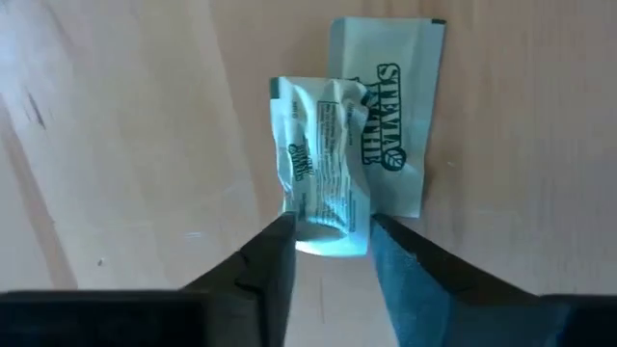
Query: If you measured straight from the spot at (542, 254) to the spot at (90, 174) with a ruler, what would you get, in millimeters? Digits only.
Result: 158
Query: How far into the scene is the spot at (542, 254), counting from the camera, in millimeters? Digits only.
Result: 98
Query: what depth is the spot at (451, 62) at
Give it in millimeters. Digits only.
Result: 88
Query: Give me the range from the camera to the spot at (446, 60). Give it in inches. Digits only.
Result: 3.5
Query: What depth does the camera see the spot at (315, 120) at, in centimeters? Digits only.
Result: 8.8
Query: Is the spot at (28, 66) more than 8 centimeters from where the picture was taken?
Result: yes
